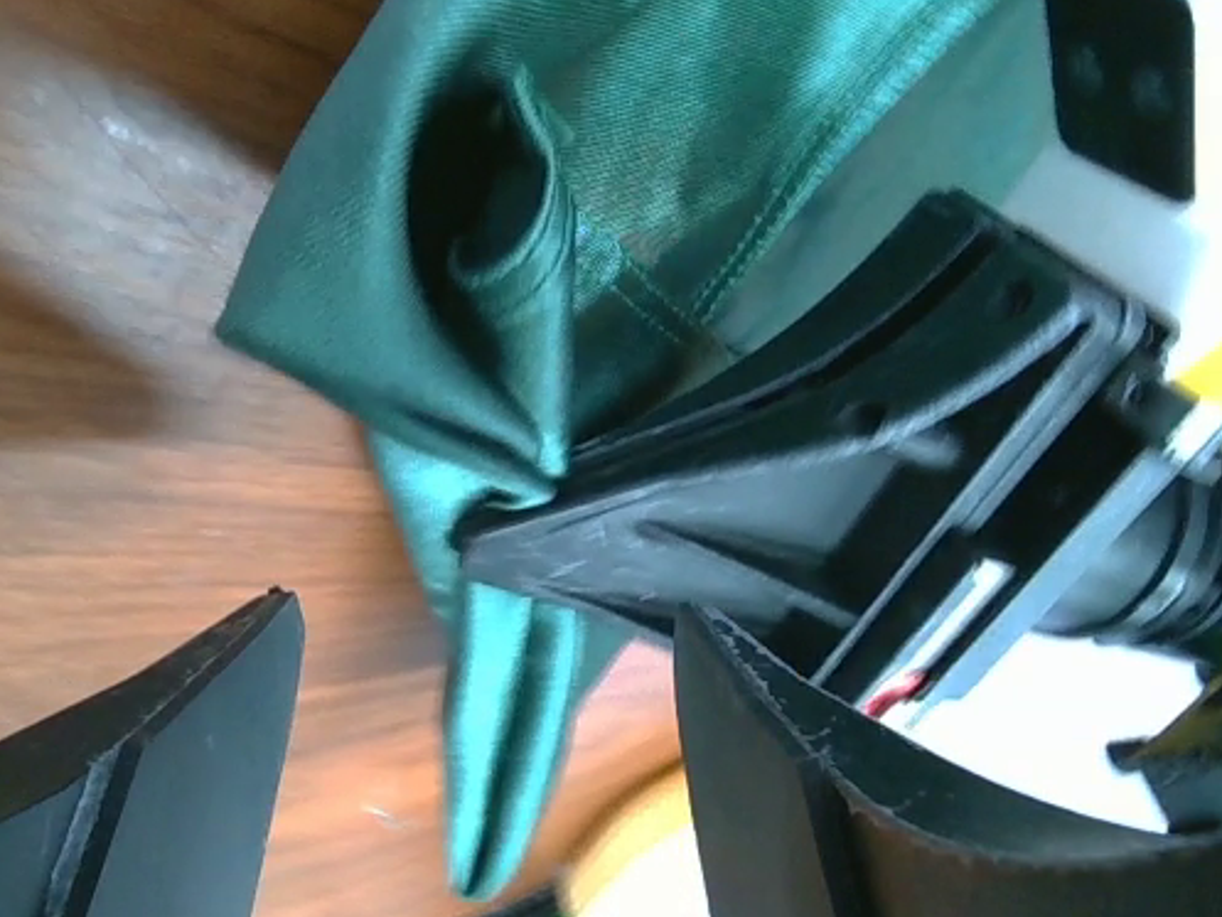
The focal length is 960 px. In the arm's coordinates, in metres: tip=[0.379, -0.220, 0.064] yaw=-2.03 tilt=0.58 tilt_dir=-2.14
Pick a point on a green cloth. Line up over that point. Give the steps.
Green cloth: at (574, 136)
Spot straight below the gripper: (338, 408)
Gap right in the image ≈ 0.045 m
Gap up in the image ≈ 0.044 m
Image right, in the arm's axes = (cos(yaw), sin(yaw)) = (cos(-2.03), sin(-2.03)) = (-0.443, -0.896)
Image up, in the arm's axes = (-sin(yaw), cos(yaw)) = (0.896, -0.443)
Move = gap right × image right + gap up × image up = 0.045 × (-0.443, -0.896) + 0.044 × (0.896, -0.443) = (0.019, -0.060) m
Target = tip + move = (0.379, -0.220) + (0.019, -0.060) = (0.398, -0.280) m
Distance to move = √(0.019² + (-0.060)²) = 0.063 m
Lined up before moving (within 0.02 m)? 0.063 ≥ 0.02, so no
